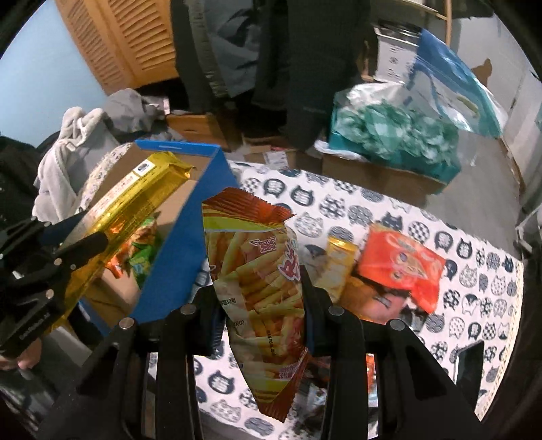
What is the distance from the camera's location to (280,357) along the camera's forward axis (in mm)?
79

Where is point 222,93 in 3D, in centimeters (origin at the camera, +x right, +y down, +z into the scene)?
(-11.7, -37.3, 53.3)

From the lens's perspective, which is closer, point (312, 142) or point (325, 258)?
point (325, 258)

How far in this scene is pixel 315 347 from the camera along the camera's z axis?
0.064 meters

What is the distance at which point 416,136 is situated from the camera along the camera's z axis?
0.312 meters

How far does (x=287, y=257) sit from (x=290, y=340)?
1.46 inches

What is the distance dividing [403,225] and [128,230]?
361 millimetres

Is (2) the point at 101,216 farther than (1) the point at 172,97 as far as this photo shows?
No

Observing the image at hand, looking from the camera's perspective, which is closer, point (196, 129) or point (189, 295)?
point (189, 295)

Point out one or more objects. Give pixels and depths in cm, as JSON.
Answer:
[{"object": "orange-red pack", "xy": [399, 264], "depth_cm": 22.4}, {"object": "blue box wall", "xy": [189, 243], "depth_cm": 26.9}]

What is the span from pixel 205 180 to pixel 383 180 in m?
0.414

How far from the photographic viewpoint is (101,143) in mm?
488

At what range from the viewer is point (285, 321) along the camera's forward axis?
8.0cm

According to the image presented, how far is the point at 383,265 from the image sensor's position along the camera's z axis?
23.0 cm

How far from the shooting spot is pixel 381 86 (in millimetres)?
395

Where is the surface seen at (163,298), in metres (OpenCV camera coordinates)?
(-0.128, 0.103, 0.237)

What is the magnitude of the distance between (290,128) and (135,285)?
0.455 m

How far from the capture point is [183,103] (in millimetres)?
865
